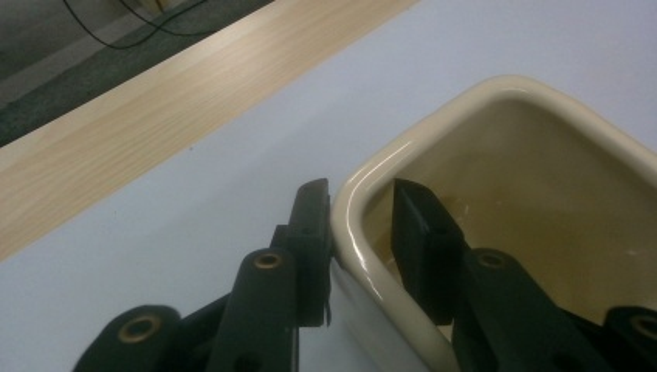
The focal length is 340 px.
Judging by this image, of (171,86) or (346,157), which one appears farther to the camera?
(171,86)

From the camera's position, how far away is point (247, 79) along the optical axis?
0.265 meters

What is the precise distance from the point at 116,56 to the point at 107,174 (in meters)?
1.188

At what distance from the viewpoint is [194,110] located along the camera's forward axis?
0.252 metres

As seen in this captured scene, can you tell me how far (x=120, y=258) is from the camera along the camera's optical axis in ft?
0.594

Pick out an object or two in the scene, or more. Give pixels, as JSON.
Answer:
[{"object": "cream cup", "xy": [498, 203]}]

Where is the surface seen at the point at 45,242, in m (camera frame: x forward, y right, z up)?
(0.184, -0.156, -0.031)

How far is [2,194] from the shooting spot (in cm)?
22.0

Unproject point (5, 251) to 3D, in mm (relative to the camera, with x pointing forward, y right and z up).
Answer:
(204, -197, -40)

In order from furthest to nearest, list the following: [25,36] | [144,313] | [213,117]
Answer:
[25,36] → [213,117] → [144,313]

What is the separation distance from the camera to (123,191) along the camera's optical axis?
198 mm

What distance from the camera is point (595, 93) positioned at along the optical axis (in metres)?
0.235

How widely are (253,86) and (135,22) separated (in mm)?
1278

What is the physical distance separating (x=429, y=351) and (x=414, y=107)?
183 mm

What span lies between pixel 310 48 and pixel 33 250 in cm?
23.1

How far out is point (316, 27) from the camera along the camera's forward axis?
0.958 ft

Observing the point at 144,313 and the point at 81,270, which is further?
the point at 81,270

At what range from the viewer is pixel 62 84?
110.7cm
